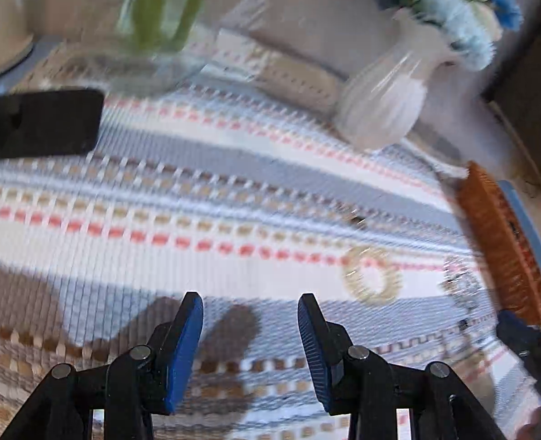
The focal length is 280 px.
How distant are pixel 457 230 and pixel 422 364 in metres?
0.240

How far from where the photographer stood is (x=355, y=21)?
295 mm

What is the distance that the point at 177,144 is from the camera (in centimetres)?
19.8

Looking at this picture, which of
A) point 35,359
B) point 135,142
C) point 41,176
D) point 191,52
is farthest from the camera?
point 191,52

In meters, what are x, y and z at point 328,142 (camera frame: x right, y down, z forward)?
(0.064, -0.085, 0.294)

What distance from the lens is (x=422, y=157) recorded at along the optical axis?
411 millimetres

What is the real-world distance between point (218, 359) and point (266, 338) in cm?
2.9

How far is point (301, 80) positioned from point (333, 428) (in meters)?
0.357

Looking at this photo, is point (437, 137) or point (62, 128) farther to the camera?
point (437, 137)

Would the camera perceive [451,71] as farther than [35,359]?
Yes

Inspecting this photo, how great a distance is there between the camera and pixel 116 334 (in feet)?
0.356

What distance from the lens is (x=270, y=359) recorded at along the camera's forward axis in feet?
0.443

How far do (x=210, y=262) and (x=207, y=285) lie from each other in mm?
14

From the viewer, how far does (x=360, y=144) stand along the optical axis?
30.9 centimetres

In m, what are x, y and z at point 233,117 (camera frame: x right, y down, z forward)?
(-0.034, -0.096, 0.247)

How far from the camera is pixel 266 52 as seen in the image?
300 millimetres

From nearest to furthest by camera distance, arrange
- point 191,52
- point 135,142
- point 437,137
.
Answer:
point 135,142
point 191,52
point 437,137

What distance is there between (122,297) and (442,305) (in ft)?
0.881

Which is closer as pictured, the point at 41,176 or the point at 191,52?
the point at 41,176

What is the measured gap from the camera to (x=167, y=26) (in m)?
0.188

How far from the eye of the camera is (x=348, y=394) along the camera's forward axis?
0.062 meters

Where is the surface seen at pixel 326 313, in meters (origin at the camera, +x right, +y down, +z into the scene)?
(0.036, 0.058, 0.167)

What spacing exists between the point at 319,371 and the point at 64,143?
196mm
